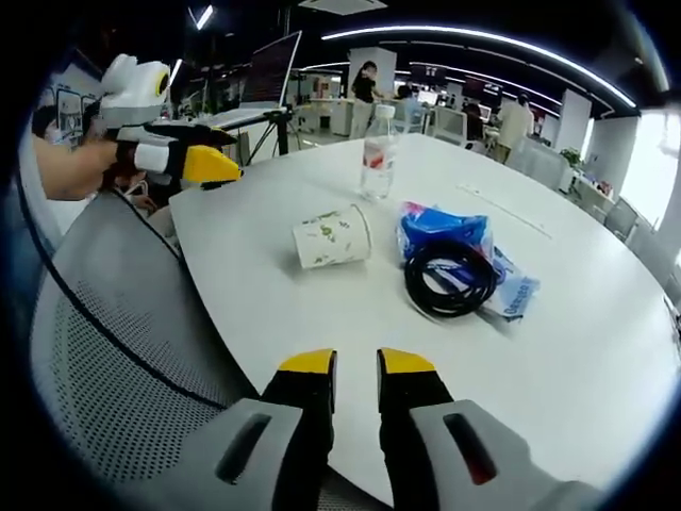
Input: The bottle doesn't move. Which direction in the frame, up or down, does the paper cup have to travel to reach it?
Output: up
Input: Is the paper cup too wide for fingers limited to a 7 inches opening? Yes or no?
Output: No.
Input: Is the bottle down or up from the blue plastic packet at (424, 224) as it appears in the image?
Output: up
